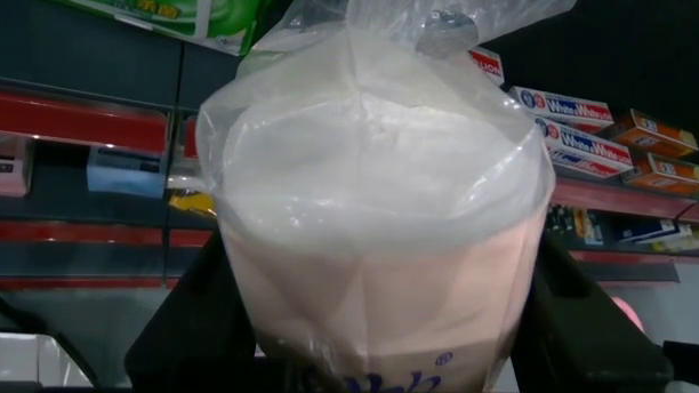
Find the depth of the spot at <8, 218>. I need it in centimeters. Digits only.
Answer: 58.2
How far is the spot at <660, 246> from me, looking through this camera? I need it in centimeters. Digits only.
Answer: 118.0
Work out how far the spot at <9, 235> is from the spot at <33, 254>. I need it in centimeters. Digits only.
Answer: 32.2
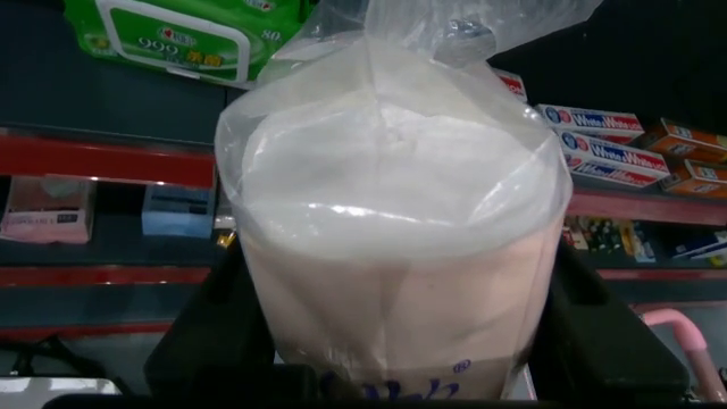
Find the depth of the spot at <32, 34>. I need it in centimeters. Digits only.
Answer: 34.6
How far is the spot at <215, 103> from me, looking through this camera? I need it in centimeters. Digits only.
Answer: 37.9
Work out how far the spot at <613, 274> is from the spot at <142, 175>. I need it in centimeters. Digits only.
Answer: 117.1
